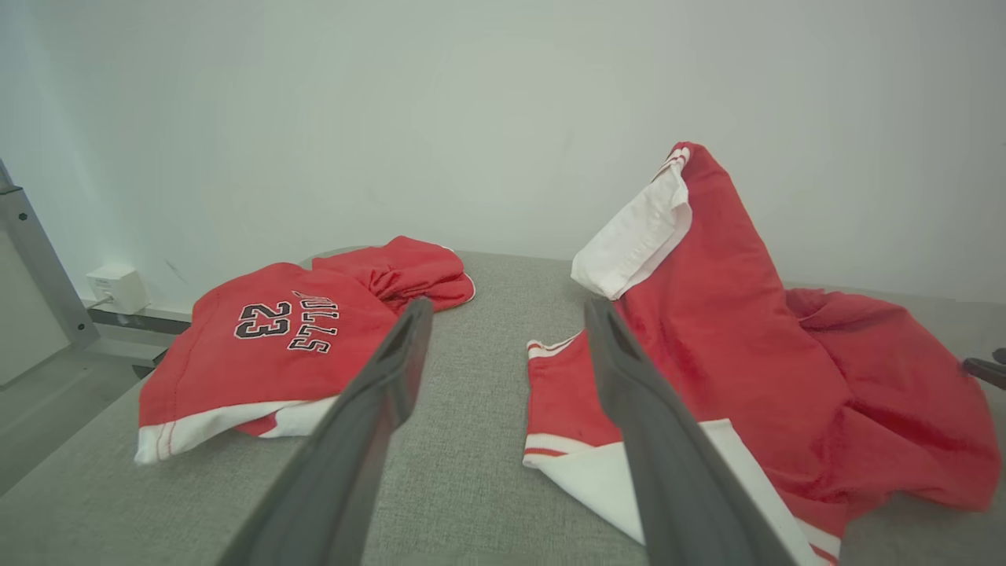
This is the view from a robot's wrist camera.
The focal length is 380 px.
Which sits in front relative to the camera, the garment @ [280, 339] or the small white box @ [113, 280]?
It's the garment.
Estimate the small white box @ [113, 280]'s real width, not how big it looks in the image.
9.5 centimetres
